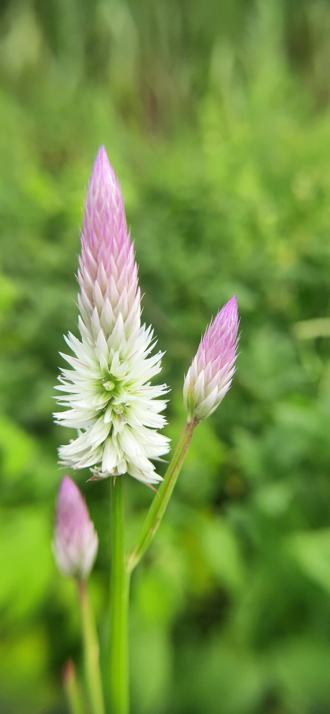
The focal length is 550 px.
Q1. How far off is the green stem at pixel (161, 497) from whoever took this picture? Roughly is fine.
A1. 107 mm

Q2. Say the depth of pixel (125, 454). Roughly is fine.
A2. 100 mm

Q3. Tell me whether pixel (215, 359) is closer to the camera than pixel (78, 541). (yes/no)
A3. yes

